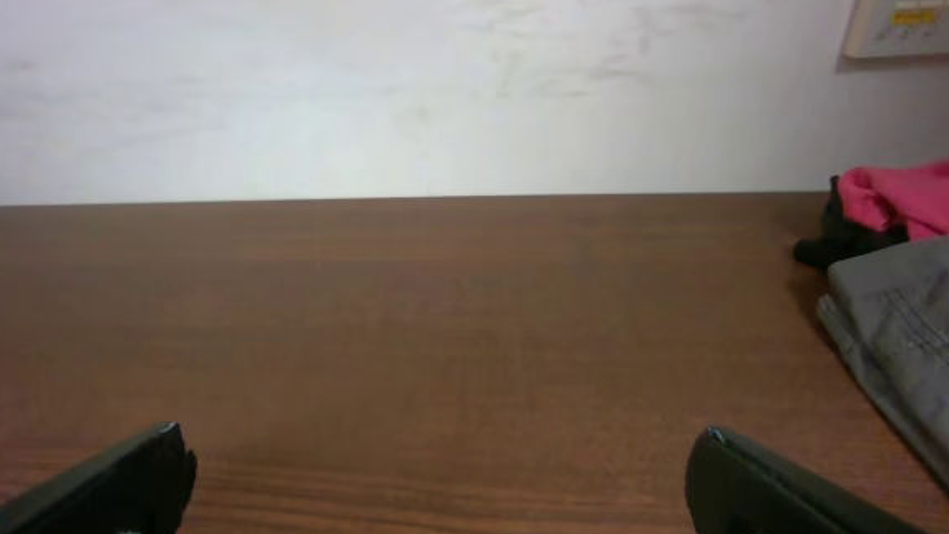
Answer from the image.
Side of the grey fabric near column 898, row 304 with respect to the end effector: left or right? right
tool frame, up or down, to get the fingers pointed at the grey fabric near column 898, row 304 down
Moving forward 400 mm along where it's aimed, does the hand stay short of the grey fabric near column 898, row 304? no
